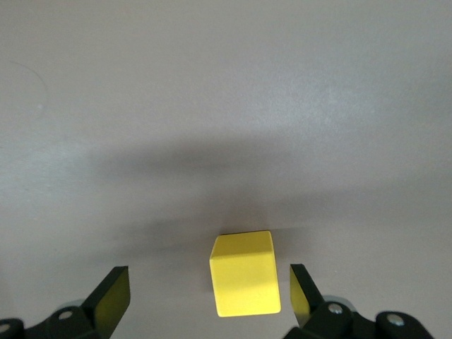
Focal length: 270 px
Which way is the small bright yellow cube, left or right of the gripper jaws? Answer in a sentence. For the small bright yellow cube, it's right.
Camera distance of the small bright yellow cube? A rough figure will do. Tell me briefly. About 21 cm from the camera.
